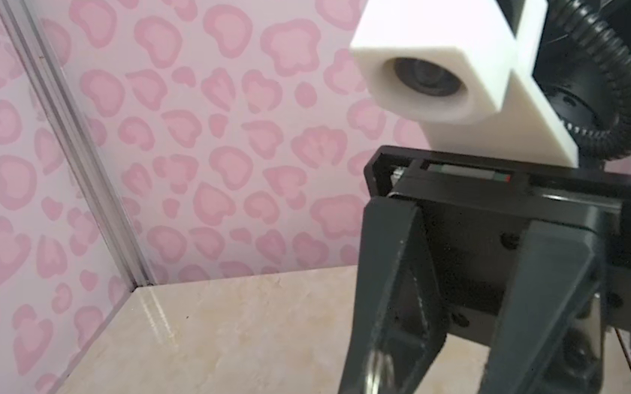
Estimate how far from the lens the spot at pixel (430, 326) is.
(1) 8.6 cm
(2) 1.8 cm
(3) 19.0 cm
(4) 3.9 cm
3
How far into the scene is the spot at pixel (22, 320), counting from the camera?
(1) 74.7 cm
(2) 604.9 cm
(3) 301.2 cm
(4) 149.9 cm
1
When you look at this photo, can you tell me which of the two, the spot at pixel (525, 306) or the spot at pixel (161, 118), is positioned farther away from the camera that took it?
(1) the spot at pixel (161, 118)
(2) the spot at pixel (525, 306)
1
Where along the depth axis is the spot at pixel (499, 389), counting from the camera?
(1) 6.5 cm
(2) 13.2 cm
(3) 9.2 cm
2
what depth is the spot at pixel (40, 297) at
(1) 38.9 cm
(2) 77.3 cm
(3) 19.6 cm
2
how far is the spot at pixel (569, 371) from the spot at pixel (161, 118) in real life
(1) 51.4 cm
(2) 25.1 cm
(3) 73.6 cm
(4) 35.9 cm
3
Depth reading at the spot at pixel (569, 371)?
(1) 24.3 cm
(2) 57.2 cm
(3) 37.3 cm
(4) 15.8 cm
4
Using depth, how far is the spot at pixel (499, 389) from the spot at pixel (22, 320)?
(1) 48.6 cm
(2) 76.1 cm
2
